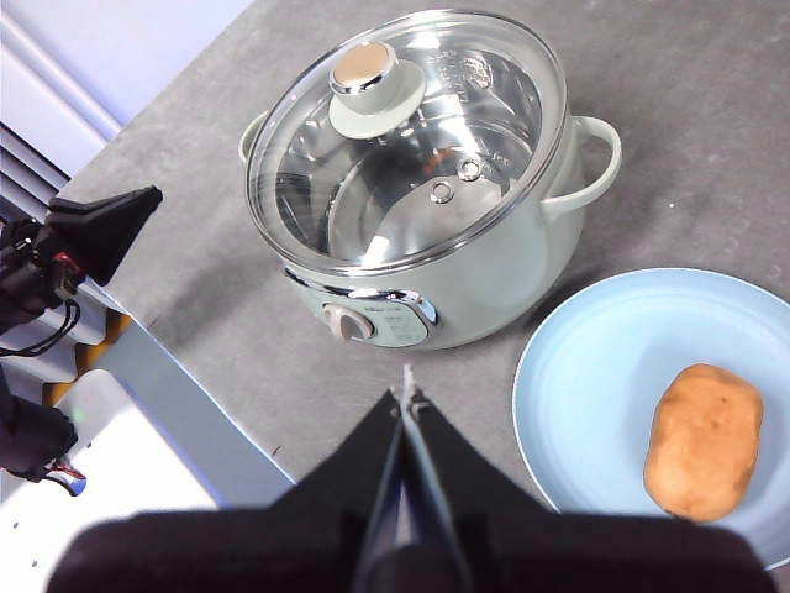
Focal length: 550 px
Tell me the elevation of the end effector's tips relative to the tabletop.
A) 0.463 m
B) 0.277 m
B)
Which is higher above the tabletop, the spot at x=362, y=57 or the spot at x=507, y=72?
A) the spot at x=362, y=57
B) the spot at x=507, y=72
A)
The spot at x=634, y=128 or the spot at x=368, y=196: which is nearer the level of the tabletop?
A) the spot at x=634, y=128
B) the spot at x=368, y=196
A)
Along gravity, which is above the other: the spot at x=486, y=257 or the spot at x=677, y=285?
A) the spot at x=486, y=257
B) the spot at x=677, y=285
A)
